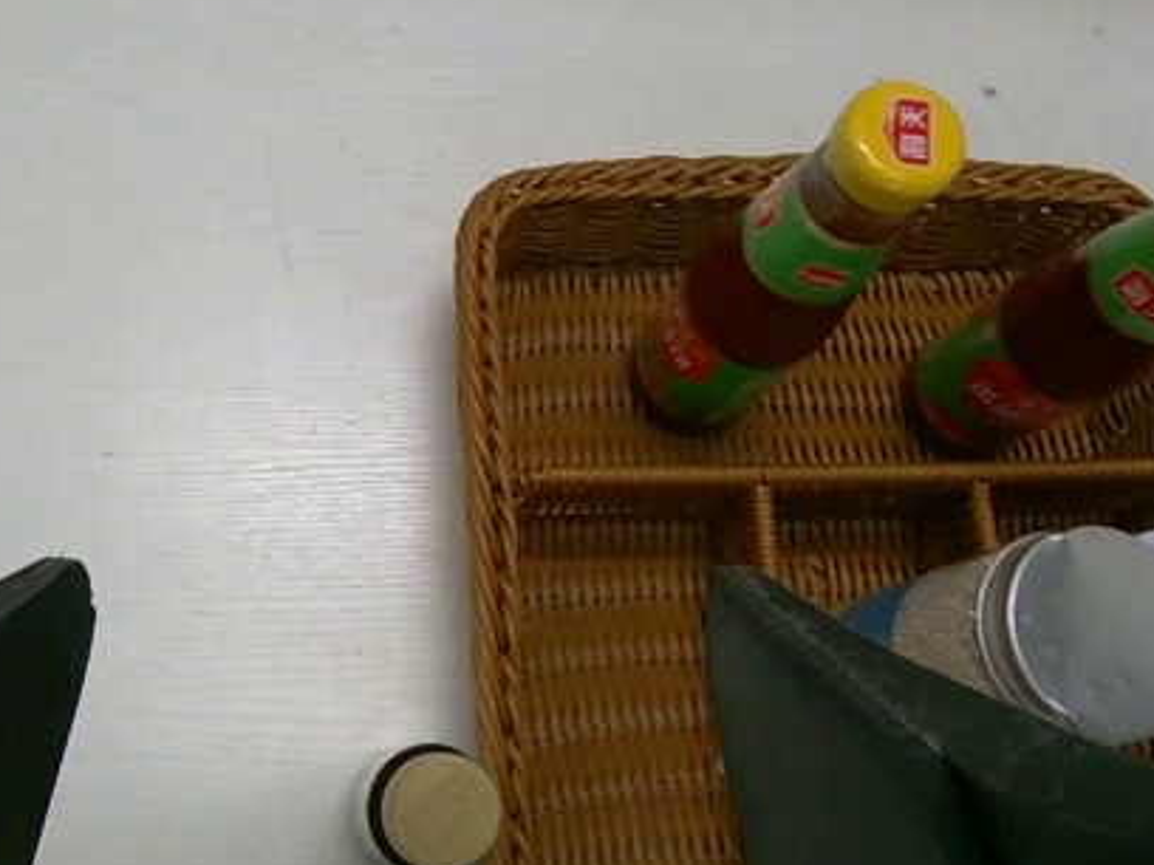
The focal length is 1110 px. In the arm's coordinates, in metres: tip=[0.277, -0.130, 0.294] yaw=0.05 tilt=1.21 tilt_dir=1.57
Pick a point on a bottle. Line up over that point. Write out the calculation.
Bottle: at (765, 295)
Where the gripper would land: (323, 748)
Error right in the picture ~ 0.126 m
Error up in the picture ~ 0.126 m
Picture right, in the arm's axes = (cos(yaw), sin(yaw)) = (cos(0.05), sin(0.05)) = (0.999, 0.050)
Picture up, in the arm's axes = (-sin(yaw), cos(yaw)) = (-0.050, 0.999)
Move = error right * picture right + error up * picture up = 0.126 * (0.999, 0.050) + 0.126 * (-0.050, 0.999) = (0.120, 0.132) m
Goal = tip + move = (0.277, -0.130) + (0.120, 0.132) = (0.397, 0.002) m
Distance to move = sqrt(0.120**2 + 0.132**2) = 0.178 m
Already lined up (within 0.02 m)? 0.178 >= 0.02, so no
